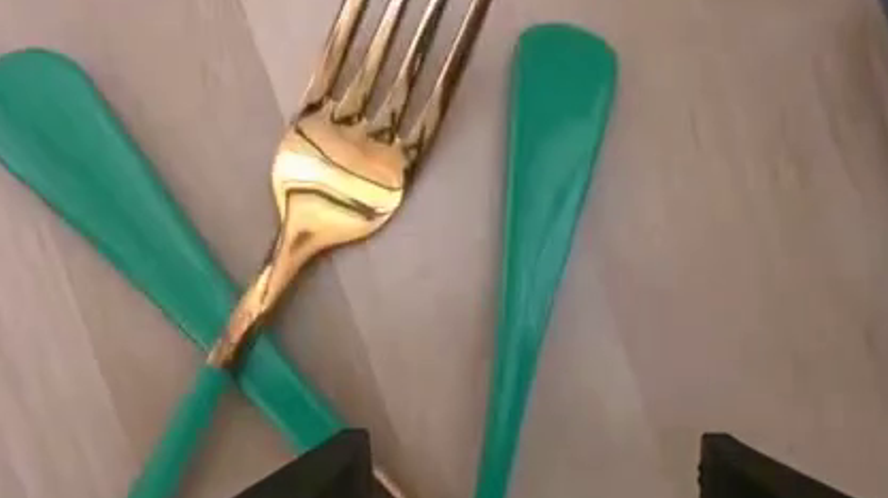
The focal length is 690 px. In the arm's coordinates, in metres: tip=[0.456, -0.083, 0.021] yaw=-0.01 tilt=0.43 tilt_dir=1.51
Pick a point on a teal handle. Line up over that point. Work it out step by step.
Teal handle: at (130, 230)
Spot straight below the gripper: (524, 444)
Error right in the picture: about -0.075 m
Error up in the picture: about 0.040 m
Picture right, in the arm's axes = (cos(yaw), sin(yaw)) = (cos(-0.01), sin(-0.01)) = (1.000, -0.010)
Picture up, in the arm's axes = (-sin(yaw), cos(yaw)) = (0.010, 1.000)
Move = error right * picture right + error up * picture up = -0.075 * (1.000, -0.010) + 0.040 * (0.010, 1.000) = (-0.075, 0.041) m
New position = tip + move = (0.456, -0.083) + (-0.075, 0.041) = (0.381, -0.042) m
Distance to move = sqrt((-0.075)^2 + 0.041^2) = 0.085 m
Lined up already (within 0.02 m)? 0.085 >= 0.02, so no
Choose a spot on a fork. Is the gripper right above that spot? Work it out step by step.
Fork: at (331, 154)
Spot straight below the gripper: (524, 444)
Error right in the picture: about -0.038 m
Error up in the picture: about 0.057 m
Picture right, in the arm's axes = (cos(yaw), sin(yaw)) = (cos(-0.01), sin(-0.01)) = (1.000, -0.010)
Picture up, in the arm's axes = (-sin(yaw), cos(yaw)) = (0.010, 1.000)
Move = error right * picture right + error up * picture up = -0.038 * (1.000, -0.010) + 0.057 * (0.010, 1.000) = (-0.037, 0.057) m
New position = tip + move = (0.456, -0.083) + (-0.037, 0.057) = (0.419, -0.026) m
Distance to move = sqrt((-0.037)^2 + 0.057^2) = 0.068 m
Lined up (within 0.02 m)? 0.068 >= 0.02, so no
